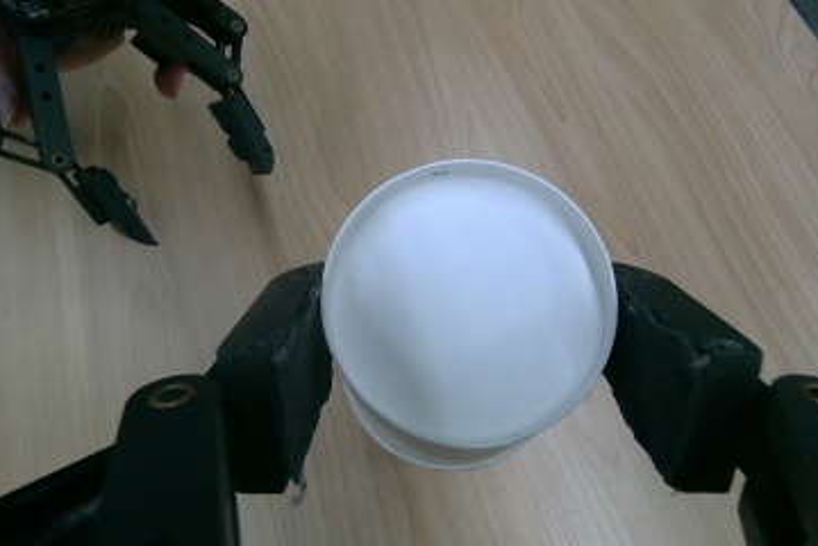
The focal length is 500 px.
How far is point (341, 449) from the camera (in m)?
0.262
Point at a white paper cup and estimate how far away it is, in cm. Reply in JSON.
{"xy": [469, 290], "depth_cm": 8.6}
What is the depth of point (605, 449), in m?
0.259
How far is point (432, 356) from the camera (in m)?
0.083
